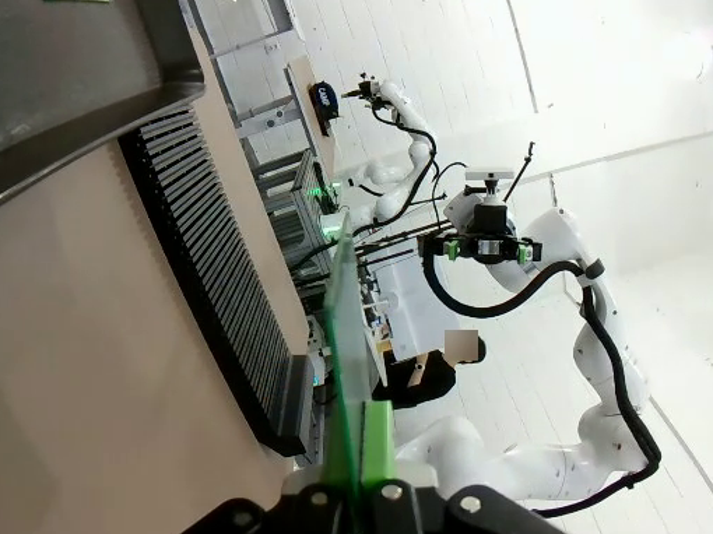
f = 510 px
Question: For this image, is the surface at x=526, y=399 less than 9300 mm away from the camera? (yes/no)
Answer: Yes.

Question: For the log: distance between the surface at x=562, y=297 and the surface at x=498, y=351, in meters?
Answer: ~0.993 m.

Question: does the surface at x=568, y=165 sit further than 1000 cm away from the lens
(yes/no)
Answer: No.

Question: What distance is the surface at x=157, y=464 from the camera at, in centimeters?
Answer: ~33.6 cm.

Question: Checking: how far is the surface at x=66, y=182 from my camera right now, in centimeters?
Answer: ~32.1 cm.

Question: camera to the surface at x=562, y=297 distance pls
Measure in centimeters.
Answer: ~481.1 cm.

